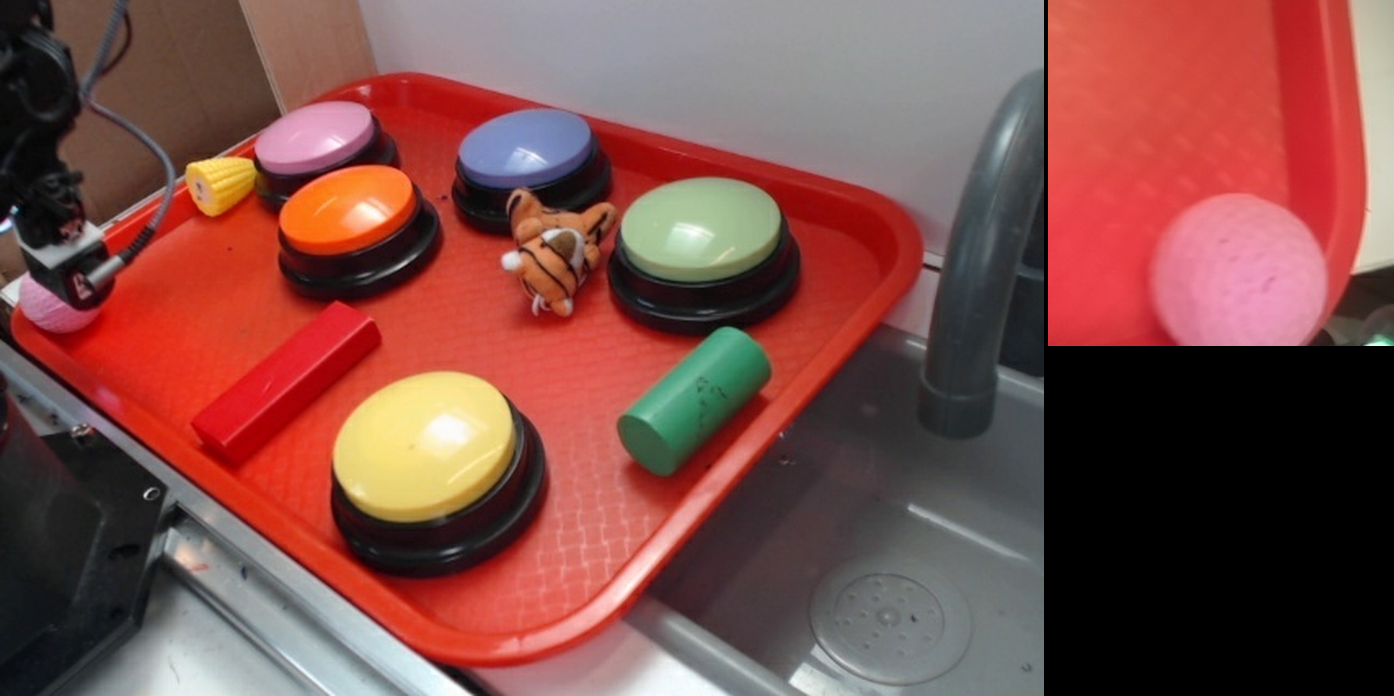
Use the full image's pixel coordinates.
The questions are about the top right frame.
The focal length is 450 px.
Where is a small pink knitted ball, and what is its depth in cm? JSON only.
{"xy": [1241, 280], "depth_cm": 9.4}
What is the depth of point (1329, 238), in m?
0.125
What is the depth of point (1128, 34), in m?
0.121
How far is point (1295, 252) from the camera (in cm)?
9.8
